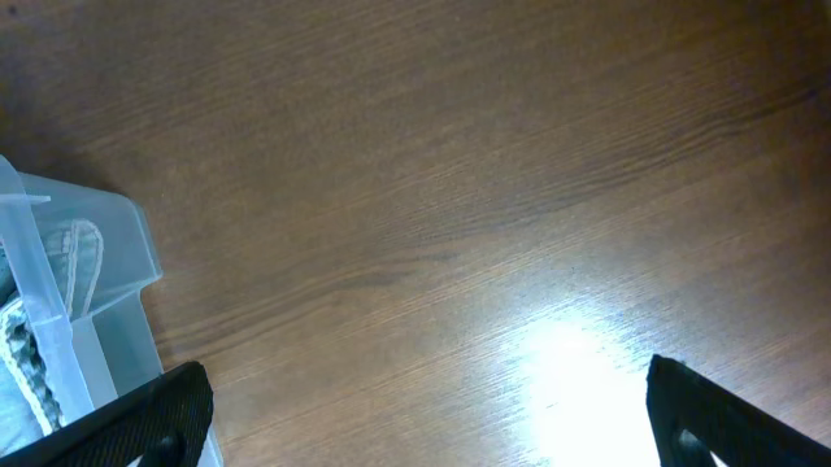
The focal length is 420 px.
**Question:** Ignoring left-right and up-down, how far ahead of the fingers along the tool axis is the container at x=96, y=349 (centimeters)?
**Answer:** It's 9 centimeters.

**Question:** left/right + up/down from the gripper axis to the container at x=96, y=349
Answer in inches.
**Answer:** Go 6 inches left and 3 inches down.

